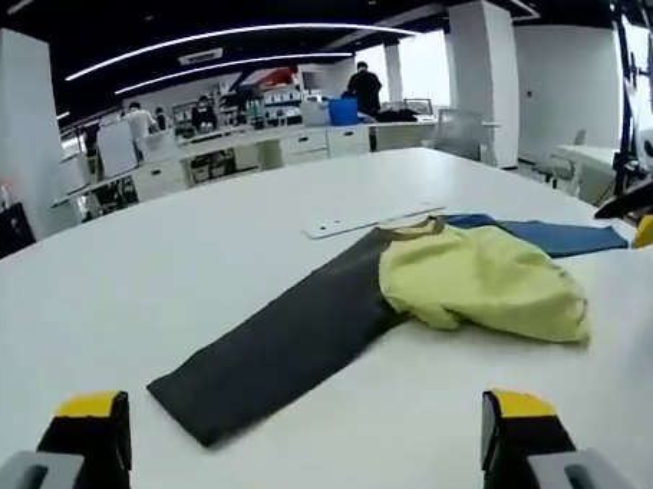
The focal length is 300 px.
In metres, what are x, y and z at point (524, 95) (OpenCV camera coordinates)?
(3.380, -2.573, 3.852)

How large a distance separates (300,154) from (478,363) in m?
2.326

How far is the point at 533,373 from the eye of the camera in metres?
0.217

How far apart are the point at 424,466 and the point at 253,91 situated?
6.349m

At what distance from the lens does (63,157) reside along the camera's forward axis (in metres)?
2.023

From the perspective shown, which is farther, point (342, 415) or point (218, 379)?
point (218, 379)

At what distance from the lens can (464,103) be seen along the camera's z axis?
3.992 metres

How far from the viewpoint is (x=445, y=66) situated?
4743 mm

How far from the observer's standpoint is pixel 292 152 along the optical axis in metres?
2.352

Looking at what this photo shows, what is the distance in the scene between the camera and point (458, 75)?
388.4 cm

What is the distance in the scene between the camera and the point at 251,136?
2507 millimetres

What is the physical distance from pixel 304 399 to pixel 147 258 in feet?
1.427

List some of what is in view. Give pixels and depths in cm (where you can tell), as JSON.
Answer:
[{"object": "blue sleeve", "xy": [554, 235], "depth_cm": 45.1}, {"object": "thin white strip", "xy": [375, 222]}, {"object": "dark grey sleeve", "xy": [274, 347], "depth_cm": 28.5}]

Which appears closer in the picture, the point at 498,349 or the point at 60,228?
the point at 498,349

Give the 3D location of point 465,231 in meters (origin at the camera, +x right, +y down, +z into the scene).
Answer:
(0.235, -0.025, 0.473)

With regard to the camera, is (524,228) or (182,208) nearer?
(524,228)

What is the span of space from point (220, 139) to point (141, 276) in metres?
2.579

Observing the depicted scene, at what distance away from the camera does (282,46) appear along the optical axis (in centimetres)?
579.5
